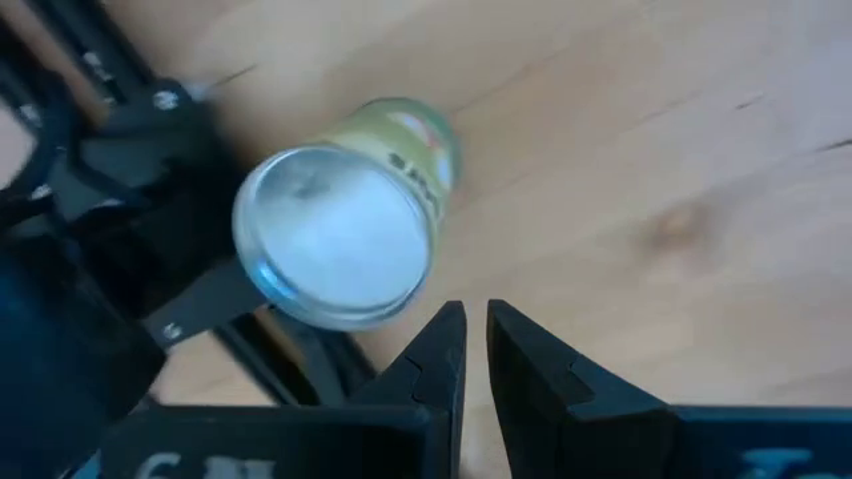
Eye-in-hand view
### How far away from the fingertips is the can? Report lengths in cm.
approx. 6.0 centimetres

